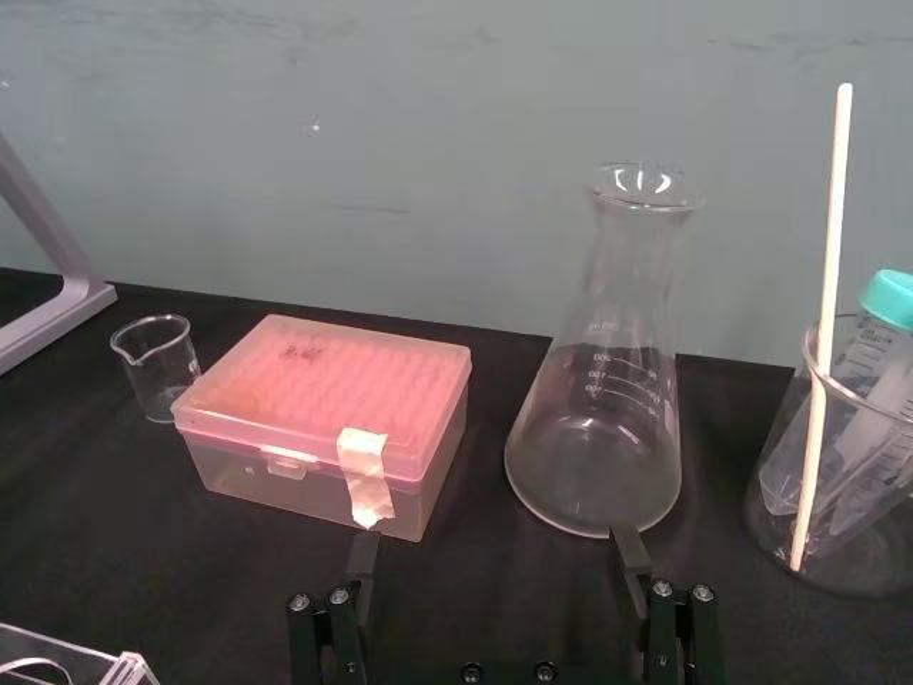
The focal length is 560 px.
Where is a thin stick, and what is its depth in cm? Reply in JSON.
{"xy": [823, 330], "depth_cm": 22.2}
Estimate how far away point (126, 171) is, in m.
0.692
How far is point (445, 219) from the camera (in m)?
0.636
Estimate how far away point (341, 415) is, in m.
0.245
